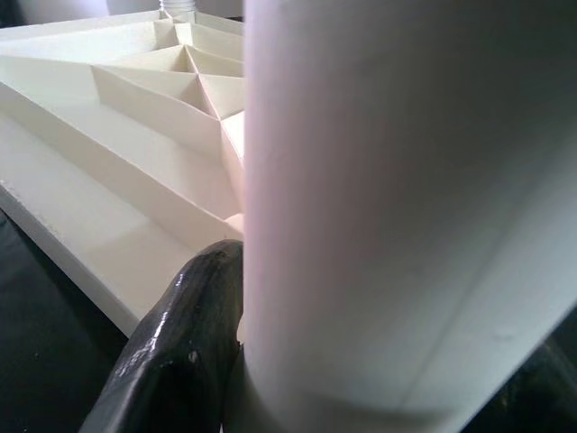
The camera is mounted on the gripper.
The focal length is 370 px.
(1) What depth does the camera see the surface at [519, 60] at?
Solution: 40 millimeters
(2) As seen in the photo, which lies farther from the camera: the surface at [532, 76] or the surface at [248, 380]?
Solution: The surface at [248, 380]
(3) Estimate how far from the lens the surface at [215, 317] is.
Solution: 64 millimeters
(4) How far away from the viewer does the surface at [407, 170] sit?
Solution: 46 millimeters
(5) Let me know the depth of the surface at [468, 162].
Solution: 44 millimeters
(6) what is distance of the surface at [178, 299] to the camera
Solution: 64 millimeters
